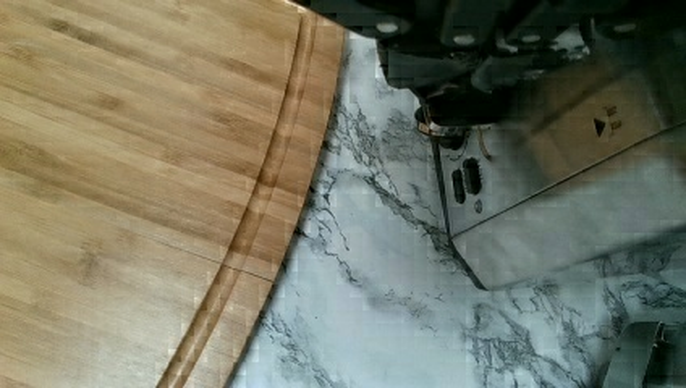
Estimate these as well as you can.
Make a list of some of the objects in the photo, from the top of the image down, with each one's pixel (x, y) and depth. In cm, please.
1. round wooden cutting board: [157, 159]; 24.4 cm
2. black metal object: [457, 177]; 23.6 cm
3. black metal object: [473, 181]; 22.0 cm

